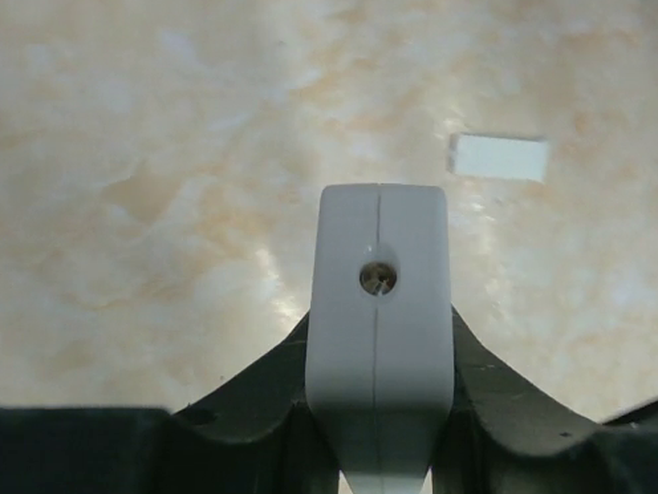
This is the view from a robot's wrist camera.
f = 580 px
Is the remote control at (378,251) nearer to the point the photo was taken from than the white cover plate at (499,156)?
Yep
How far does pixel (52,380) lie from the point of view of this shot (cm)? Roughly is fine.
Close to 32 cm.
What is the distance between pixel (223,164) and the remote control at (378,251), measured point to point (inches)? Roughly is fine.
approx 10 in
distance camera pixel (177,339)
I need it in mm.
330 mm or so.
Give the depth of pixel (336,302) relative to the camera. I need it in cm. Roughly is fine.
It's roughly 8 cm from the lens.
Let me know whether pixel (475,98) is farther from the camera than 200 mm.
Yep
